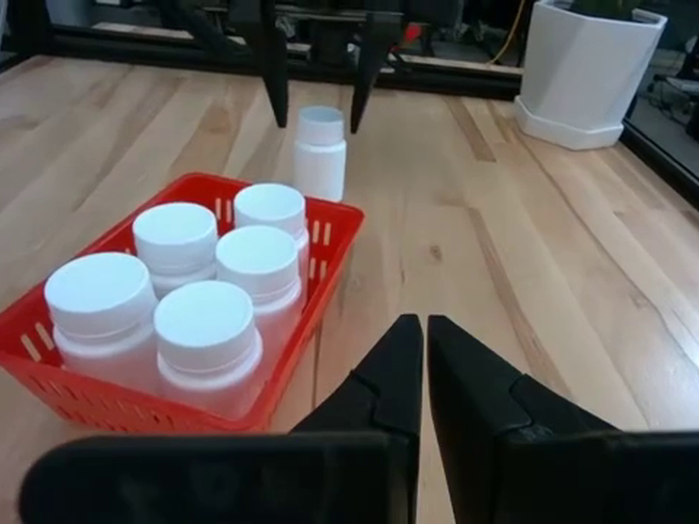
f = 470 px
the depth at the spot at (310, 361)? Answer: Roughly 10.2 inches.
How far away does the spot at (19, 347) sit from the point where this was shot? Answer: Roughly 7.7 inches.
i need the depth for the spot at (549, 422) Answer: Roughly 2.3 inches.
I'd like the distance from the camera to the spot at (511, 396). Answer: Roughly 2.6 inches.
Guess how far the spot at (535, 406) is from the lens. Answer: Roughly 2.5 inches.
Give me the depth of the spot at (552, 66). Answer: Roughly 19.4 inches.
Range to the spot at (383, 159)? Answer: Roughly 18.3 inches.
